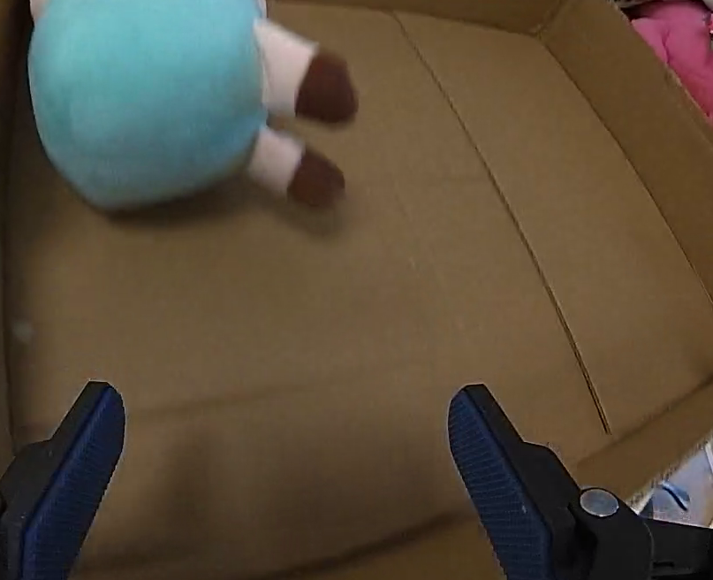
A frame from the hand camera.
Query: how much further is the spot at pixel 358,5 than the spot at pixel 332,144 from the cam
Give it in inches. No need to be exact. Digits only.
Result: 3
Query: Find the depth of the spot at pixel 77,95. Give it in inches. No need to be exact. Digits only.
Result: 6
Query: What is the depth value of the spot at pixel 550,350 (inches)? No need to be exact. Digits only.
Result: 10
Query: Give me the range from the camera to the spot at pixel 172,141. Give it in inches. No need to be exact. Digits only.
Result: 6
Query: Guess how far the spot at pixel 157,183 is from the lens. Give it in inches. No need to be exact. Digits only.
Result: 7
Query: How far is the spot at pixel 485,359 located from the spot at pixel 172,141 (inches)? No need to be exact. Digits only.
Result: 7
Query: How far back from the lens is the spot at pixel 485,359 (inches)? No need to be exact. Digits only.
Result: 10
